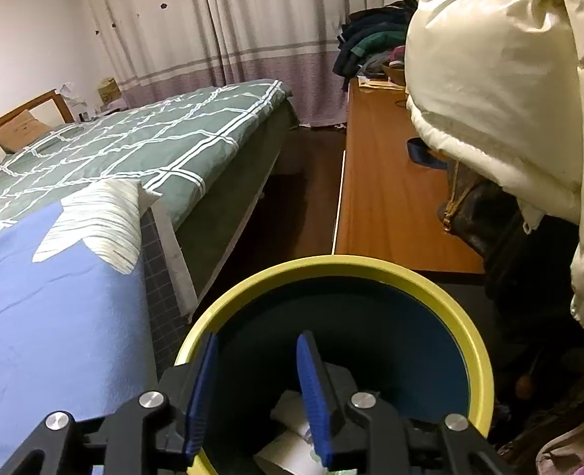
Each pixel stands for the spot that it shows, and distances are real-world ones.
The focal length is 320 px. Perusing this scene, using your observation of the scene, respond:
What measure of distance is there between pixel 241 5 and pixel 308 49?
28.17 inches

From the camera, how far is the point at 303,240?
160.7cm

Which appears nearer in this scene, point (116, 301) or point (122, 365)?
point (122, 365)

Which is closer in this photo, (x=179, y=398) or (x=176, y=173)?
(x=179, y=398)

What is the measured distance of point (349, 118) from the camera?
41.97 inches

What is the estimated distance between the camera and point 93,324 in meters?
0.19

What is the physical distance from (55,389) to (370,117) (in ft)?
3.71

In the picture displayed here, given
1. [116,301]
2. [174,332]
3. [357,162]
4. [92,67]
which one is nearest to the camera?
[116,301]

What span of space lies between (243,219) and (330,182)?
3.124 feet

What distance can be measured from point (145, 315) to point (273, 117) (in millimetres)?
1527

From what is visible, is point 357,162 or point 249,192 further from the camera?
point 249,192

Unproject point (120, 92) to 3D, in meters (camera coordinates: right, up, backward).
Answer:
(-1.795, 1.637, -2.780)

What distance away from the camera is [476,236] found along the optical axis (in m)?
0.44

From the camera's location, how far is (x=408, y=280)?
10.22 inches

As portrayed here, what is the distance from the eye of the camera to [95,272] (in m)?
0.23

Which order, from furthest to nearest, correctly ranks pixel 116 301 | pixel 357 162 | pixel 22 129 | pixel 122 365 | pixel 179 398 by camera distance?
pixel 22 129, pixel 357 162, pixel 116 301, pixel 122 365, pixel 179 398

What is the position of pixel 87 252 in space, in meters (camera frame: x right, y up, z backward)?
(-0.193, -0.011, -0.252)

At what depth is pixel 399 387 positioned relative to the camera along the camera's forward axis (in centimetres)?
29.7

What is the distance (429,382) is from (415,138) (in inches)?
26.14

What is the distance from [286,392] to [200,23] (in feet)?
9.95

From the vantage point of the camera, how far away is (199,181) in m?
0.86

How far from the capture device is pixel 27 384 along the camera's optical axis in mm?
143

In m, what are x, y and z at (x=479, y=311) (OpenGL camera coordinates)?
(0.269, -0.097, -0.379)
